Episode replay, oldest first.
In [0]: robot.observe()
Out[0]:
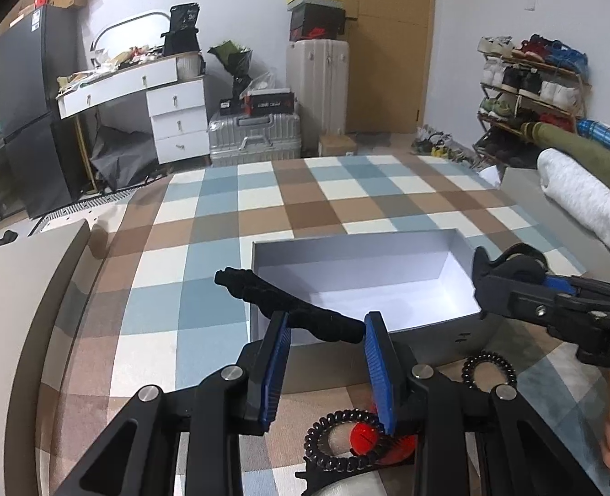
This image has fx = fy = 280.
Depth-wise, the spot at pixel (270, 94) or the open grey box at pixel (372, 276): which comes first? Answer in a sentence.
I'd say the open grey box at pixel (372, 276).
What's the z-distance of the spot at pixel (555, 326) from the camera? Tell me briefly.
0.3 feet from the camera.
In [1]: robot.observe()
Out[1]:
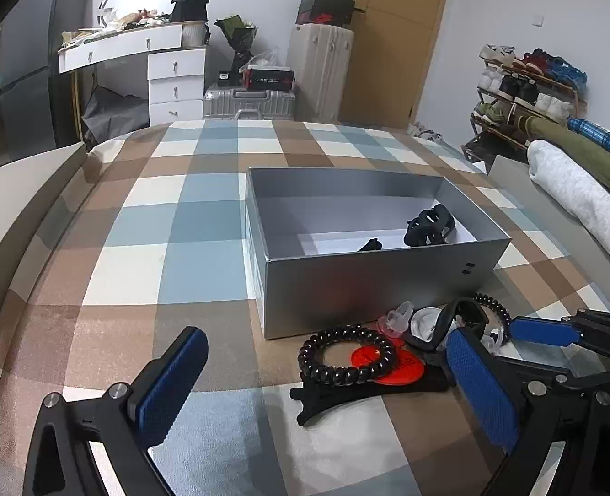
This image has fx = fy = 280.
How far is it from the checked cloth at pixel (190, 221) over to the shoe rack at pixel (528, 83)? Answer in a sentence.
I get 5.3 feet.
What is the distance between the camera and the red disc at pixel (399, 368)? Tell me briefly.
Maybe 0.5 feet.
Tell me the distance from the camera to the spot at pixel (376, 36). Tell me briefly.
Around 5.5 feet.
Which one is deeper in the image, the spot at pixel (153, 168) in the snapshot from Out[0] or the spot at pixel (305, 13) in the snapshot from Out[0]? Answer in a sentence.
The spot at pixel (153, 168) in the snapshot from Out[0] is deeper.
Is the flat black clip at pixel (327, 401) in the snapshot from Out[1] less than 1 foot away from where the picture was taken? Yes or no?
yes
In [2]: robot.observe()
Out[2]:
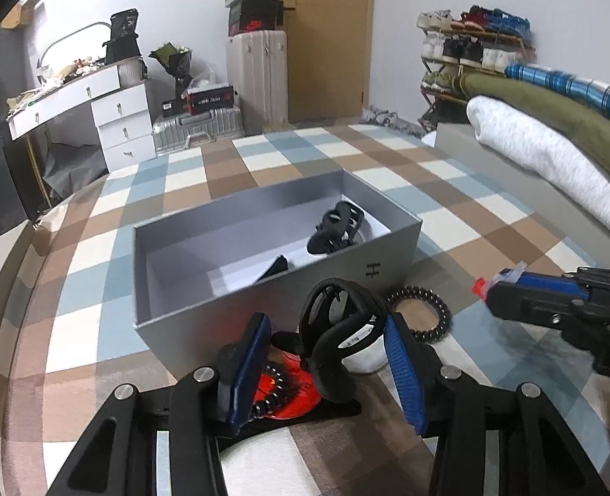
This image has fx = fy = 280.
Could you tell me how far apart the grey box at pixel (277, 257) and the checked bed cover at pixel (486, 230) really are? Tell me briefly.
Around 0.8 feet, point to point.
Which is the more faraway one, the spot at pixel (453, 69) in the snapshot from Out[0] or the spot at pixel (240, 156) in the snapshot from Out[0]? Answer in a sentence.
It would be the spot at pixel (453, 69) in the snapshot from Out[0].
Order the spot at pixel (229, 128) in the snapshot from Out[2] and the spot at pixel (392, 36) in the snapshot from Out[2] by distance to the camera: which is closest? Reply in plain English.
The spot at pixel (229, 128) in the snapshot from Out[2], it seems.
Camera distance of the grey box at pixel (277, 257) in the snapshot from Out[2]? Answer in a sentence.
The camera is 0.8 feet from the grey box at pixel (277, 257) in the snapshot from Out[2].
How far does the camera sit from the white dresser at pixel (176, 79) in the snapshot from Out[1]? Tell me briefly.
4.2 feet.
